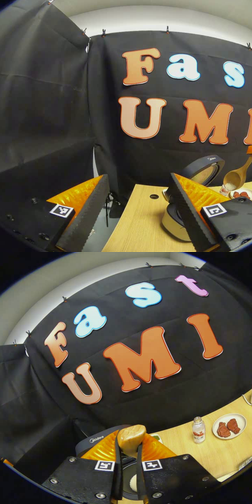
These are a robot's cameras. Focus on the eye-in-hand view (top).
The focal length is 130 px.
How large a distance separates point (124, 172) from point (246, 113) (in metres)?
1.086

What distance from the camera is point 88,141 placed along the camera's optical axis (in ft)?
2.970

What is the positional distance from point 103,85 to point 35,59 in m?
0.571

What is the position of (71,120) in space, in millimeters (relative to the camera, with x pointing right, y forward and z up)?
(-332, 746, 31)

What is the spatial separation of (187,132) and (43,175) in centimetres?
85.9

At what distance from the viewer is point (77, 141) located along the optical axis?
0.796m

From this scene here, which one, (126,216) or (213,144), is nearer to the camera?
(126,216)

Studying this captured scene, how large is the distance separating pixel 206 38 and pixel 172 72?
0.495m

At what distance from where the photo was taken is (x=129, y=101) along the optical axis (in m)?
0.873

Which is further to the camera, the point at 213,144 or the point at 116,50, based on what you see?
the point at 116,50

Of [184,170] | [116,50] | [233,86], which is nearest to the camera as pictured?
[184,170]

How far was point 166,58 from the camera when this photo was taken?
0.762 meters

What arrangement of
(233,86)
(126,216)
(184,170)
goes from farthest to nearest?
(233,86), (126,216), (184,170)

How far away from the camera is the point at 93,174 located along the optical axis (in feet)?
3.192

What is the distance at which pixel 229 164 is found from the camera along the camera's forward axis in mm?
698

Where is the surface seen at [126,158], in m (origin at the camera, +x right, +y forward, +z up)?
(-0.003, 0.972, -0.281)

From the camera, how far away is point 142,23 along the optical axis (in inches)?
30.74

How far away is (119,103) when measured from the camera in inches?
35.55

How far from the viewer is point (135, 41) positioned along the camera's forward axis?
0.805m

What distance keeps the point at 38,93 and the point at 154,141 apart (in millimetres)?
751

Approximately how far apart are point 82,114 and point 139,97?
41.0cm

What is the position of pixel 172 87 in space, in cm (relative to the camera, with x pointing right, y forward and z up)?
(29.9, 77.2, 28.6)

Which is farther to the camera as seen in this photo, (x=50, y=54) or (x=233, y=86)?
(x=233, y=86)
